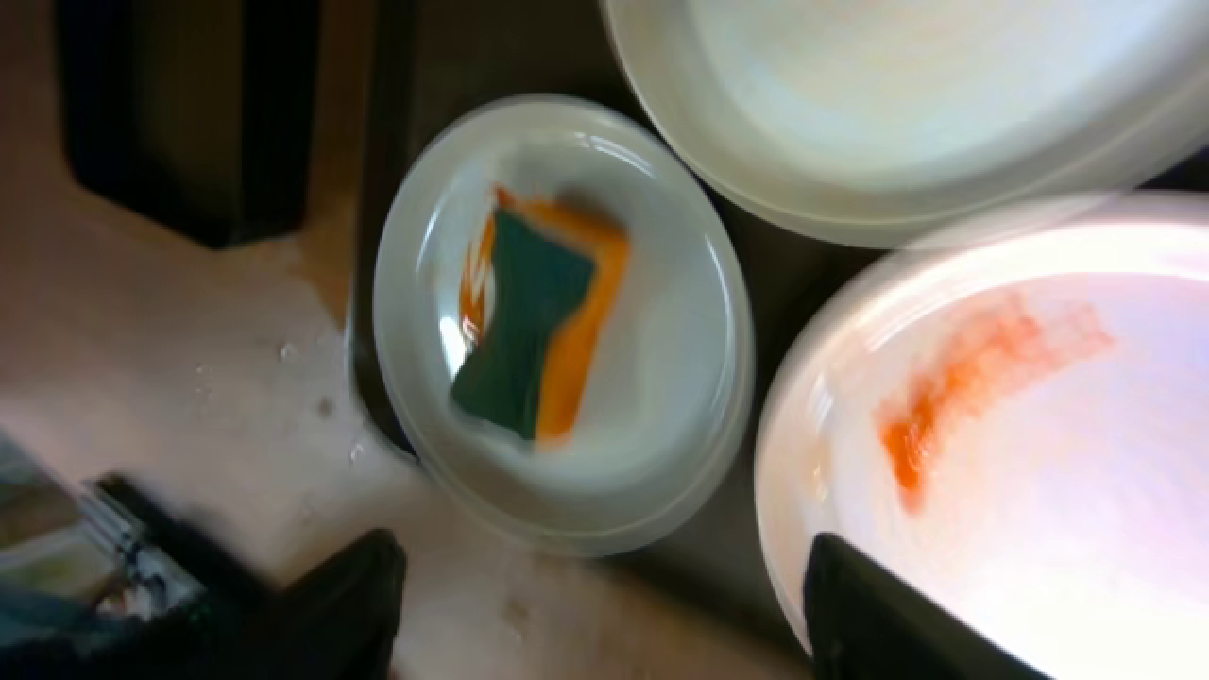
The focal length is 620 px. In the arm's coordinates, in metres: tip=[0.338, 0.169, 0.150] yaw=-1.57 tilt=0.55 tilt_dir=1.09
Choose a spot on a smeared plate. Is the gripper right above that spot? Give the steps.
Smeared plate: at (1058, 473)
Spot straight below the gripper: (788, 378)
Offset right in the picture ≈ 0.082 m
Offset up in the picture ≈ -0.024 m
Picture right, in the arm's axes = (cos(yaw), sin(yaw)) = (cos(-1.57), sin(-1.57)) = (0.001, -1.000)
Picture up, in the arm's axes = (-sin(yaw), cos(yaw)) = (1.000, 0.001)
Move = offset right × picture right + offset up × picture up = 0.082 × (0.001, -1.000) + (-0.024) × (1.000, 0.001) = (-0.024, -0.082) m
Goal = tip + move = (0.338, 0.169) + (-0.024, -0.082) = (0.314, 0.087) m
Distance to move = √((-0.024)² + (-0.082)²) = 0.085 m
Lined up (within 0.02 m)? 0.085 ≥ 0.02, so no
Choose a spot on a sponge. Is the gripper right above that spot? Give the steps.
Sponge: at (529, 322)
Spot straight below the gripper: (788, 378)
Offset right in the picture ≈ -0.098 m
Offset up in the picture ≈ 0.013 m
Picture right, in the arm's axes = (cos(yaw), sin(yaw)) = (cos(-1.57), sin(-1.57)) = (0.001, -1.000)
Picture up, in the arm's axes = (-sin(yaw), cos(yaw)) = (1.000, 0.001)
Move = offset right × picture right + offset up × picture up = -0.098 × (0.001, -1.000) + 0.013 × (1.000, 0.001) = (0.013, 0.098) m
Goal = tip + move = (0.338, 0.169) + (0.013, 0.098) = (0.351, 0.267) m
Distance to move = √(0.013² + 0.098²) = 0.099 m
Lined up (within 0.02 m)? 0.099 ≥ 0.02, so no
